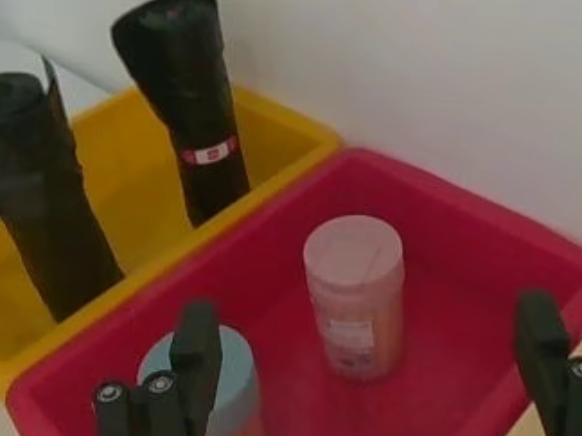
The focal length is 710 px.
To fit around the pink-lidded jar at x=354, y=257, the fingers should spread 44 millimetres.
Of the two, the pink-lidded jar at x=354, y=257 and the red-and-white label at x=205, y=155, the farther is the red-and-white label.
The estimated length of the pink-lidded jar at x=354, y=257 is 86 millimetres.
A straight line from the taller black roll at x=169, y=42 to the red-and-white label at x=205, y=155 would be 79 millimetres long.
